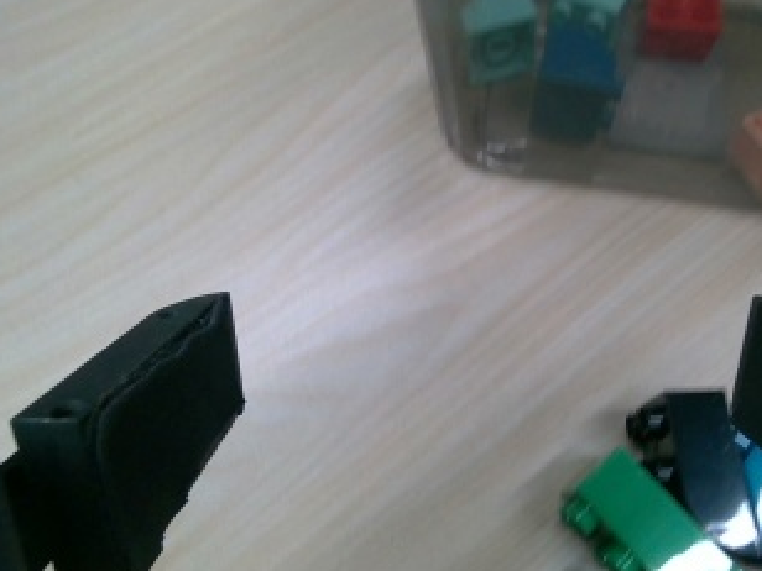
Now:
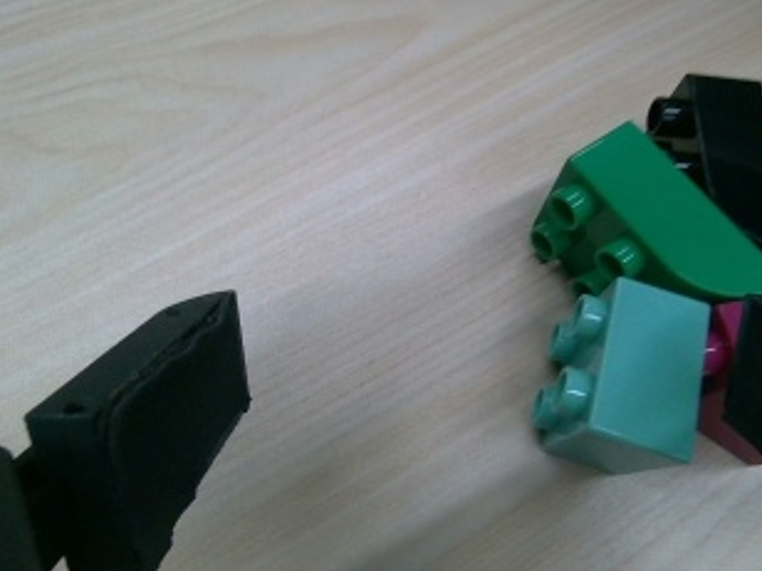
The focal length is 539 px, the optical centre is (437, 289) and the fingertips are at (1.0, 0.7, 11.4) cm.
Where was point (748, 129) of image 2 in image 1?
[713, 442]
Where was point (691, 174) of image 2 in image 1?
[669, 487]
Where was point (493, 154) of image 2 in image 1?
[525, 428]
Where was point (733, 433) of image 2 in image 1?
out of view
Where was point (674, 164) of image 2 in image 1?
[657, 482]
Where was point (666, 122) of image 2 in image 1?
[652, 427]
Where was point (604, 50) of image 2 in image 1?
[606, 311]
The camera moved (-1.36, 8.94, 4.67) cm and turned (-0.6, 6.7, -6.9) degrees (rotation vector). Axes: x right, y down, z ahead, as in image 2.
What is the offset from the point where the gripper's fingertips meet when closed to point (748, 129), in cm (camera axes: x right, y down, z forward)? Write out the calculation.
Match in image 1: (713, 442)
Lens distortion: small
Corrected for the turn = (713, 442) rotated by (0.6, -6.7, 6.9) degrees = (618, 455)
Shift in y = 455 - 129 = 326 px
Pixels from centre = 455 - 289 = 166 px
Depth = (focal length * move down - pixels from centre * move ahead) / shift = (539 * 8.94 - 166 * 4.67) / 326 = (4818.66 - 775.22) / 326 = 4043.44 / 326 = 12.4 cm
Right of the camera = (x - centre x) * depth / focal length = (748 - 437) * 12.4 / 539 = 7.2 cm
Down from the camera = (y - centre y) * depth / focal length = (129 - 289) * 12.4 / 539 = -3.7 cm
Offset = (right, down, depth) - fingertips = (7.2, -3.7, 12.4) - (1.0, 0.7, 11.4) = (6.2, -4.4, 1.0) cm
Between the fingers? no
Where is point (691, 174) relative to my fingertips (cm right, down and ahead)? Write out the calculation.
Match in image 1: (669, 487)
Lens distortion: small
Corrected for the turn = (669, 487) rotated by (0.6, -6.7, 6.9) degrees = (573, 495)
Shift in y = 495 - 174 = 321 px
Pixels from centre = 495 - 289 = 206 px
Depth = (focal length * move down - pixels from centre * move ahead) / shift = (539 * 8.94 - 206 * 4.67) / 321 = (4818.66 - 962.02) / 321 = 3856.64 / 321 = 12.0 cm
Right of the camera = (x - centre x) * depth / focal length = (691 - 437) * 12.0 / 539 = 5.7 cm
Down from the camera = (y - centre y) * depth / focal length = (174 - 289) * 12.0 / 539 = -2.6 cm
Offset = (right, down, depth) - fingertips = (5.7, -2.6, 12.0) - (1.0, 0.7, 11.4) = (4.7, -3.3, 0.6) cm
Between the fingers? no
